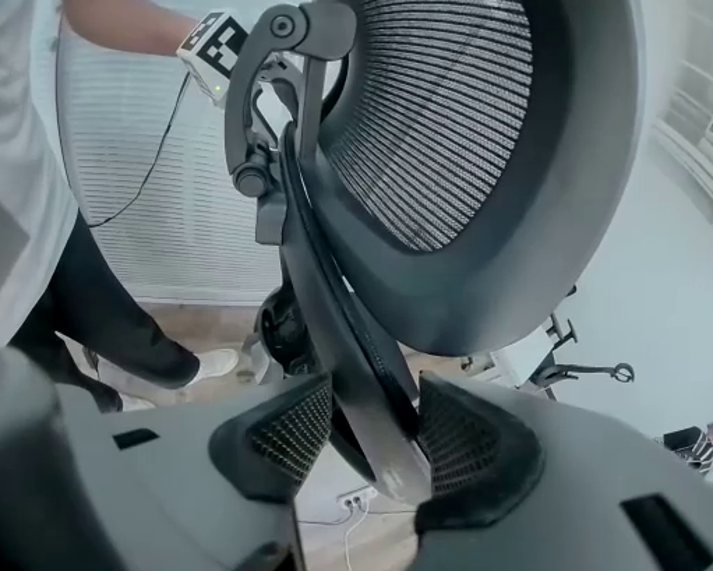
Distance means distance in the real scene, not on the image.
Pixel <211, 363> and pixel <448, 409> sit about 44.4 in from each other.
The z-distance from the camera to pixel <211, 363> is 34.8 in.
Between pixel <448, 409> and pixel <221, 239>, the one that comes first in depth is pixel <448, 409>.
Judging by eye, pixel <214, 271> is 38.9 in from the camera.
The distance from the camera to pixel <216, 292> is 41.7 in.
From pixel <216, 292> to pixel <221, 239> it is 12.4 in.
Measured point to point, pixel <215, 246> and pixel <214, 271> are 5.6 in apart.
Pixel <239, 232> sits 36.8 in from the camera.
